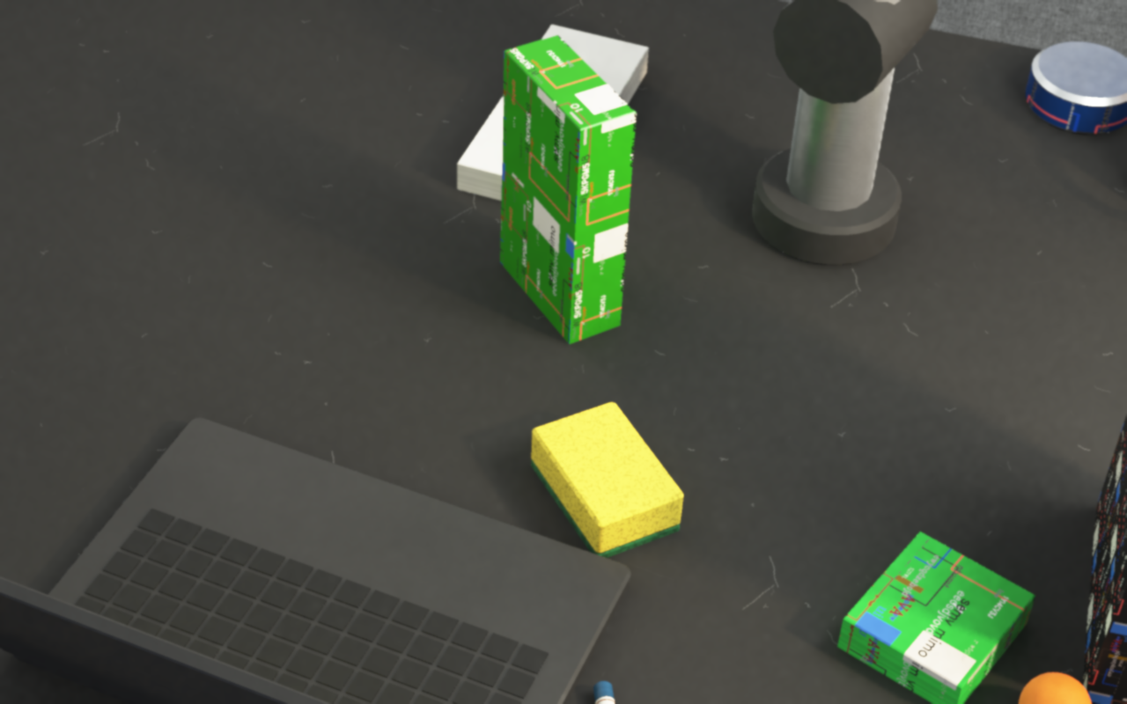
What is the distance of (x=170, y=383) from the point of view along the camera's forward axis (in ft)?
4.24

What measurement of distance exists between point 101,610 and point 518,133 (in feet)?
1.34

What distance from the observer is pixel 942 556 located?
1168 millimetres

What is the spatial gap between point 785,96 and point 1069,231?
0.828 ft

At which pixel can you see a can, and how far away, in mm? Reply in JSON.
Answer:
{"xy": [1079, 88], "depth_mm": 1515}

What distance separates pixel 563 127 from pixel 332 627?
1.122 ft

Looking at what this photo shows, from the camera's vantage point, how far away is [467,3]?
163.4 centimetres

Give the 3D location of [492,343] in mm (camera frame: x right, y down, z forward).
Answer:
(-48, -6, 1330)

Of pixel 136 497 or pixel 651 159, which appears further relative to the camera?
pixel 651 159

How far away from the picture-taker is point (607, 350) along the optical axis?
1330 millimetres

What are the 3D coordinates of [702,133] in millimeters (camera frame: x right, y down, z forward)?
(107, -169, 1514)

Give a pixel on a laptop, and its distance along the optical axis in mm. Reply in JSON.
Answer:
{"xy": [310, 591], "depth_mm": 1151}

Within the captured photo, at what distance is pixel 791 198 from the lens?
1402mm

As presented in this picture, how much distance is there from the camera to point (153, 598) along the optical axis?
1141 millimetres

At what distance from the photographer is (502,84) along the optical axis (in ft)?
5.09

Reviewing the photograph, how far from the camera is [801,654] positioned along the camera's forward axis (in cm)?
114.5

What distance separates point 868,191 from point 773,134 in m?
0.14

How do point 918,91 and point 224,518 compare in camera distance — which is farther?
point 918,91

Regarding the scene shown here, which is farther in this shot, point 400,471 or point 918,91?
point 918,91
